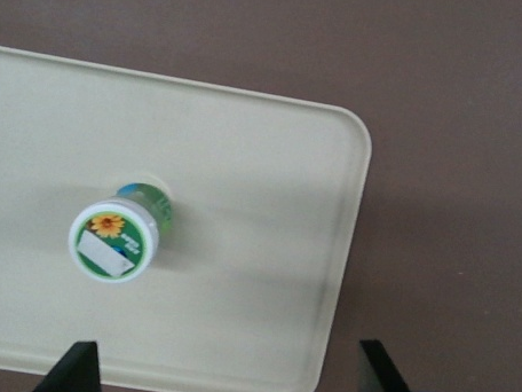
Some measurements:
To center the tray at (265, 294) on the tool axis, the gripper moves 1.4 cm right and 6.4 cm down.
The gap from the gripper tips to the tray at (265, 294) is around 23.1 cm.
